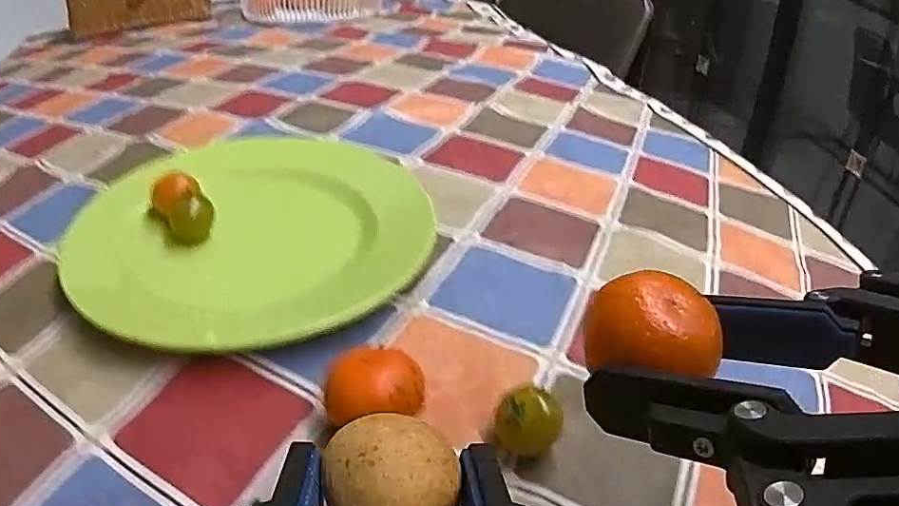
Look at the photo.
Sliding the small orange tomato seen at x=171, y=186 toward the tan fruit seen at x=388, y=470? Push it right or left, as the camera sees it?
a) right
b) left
a
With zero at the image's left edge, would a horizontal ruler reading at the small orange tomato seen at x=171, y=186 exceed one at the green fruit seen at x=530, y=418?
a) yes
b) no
b
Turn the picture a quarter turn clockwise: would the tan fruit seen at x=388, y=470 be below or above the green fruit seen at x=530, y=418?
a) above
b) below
a
